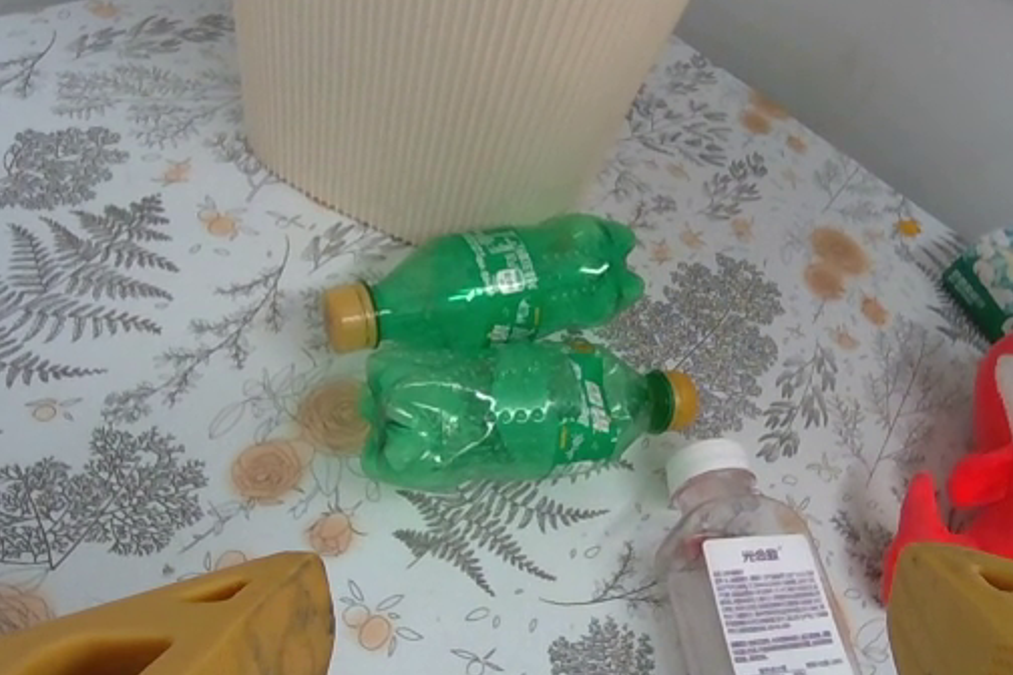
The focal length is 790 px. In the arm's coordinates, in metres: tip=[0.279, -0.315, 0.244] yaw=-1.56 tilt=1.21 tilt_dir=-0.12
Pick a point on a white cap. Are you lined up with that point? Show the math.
White cap: at (710, 461)
Going straight down, the gripper lands: below the image
Gap right in the image ≈ 0.113 m
Gap up in the image ≈ 0.151 m
Image right, in the arm's axes = (cos(yaw), sin(yaw)) = (cos(-1.56), sin(-1.56)) = (0.011, -1.000)
Image up, in the arm's axes = (-sin(yaw), cos(yaw)) = (1.000, 0.011)
Move = gap right * image right + gap up * image up = 0.113 * (0.011, -1.000) + 0.151 * (1.000, 0.011) = (0.152, -0.111) m
Goal = tip + move = (0.279, -0.315) + (0.152, -0.111) = (0.431, -0.426) m
Distance to move = sqrt(0.152^2 + (-0.111)^2) = 0.188 m
Lined up (within 0.02 m)? 0.188 >= 0.02, so no
